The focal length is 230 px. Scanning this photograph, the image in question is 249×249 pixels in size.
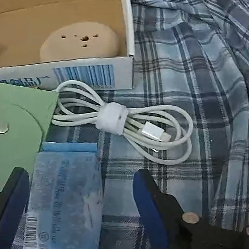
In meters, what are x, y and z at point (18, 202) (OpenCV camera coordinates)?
(-0.044, 0.035, 0.088)

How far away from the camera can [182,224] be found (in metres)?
0.078

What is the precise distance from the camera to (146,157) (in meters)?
0.166

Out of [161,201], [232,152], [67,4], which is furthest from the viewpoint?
[67,4]

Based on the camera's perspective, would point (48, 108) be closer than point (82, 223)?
No

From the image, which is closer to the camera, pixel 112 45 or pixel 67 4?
pixel 112 45

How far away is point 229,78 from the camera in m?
0.194

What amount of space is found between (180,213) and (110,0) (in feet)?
0.949

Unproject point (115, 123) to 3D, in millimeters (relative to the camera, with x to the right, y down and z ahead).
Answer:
(-7, -1, 164)

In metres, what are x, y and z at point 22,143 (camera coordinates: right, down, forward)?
(-0.070, 0.014, 0.147)

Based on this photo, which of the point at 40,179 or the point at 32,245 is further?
the point at 40,179

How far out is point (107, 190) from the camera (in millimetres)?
155

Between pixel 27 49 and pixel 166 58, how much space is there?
157 millimetres

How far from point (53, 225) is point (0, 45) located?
239mm

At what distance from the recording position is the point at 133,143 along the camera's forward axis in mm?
171

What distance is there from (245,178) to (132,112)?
101mm

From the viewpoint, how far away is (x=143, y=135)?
0.167 metres

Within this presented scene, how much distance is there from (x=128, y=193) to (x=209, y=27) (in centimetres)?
20.3

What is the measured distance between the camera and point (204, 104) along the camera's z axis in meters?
0.191

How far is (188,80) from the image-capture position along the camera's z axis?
0.206 m

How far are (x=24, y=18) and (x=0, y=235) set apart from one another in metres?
0.304

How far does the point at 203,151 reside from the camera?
0.550 feet

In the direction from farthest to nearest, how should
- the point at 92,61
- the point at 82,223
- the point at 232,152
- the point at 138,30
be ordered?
the point at 138,30
the point at 92,61
the point at 232,152
the point at 82,223
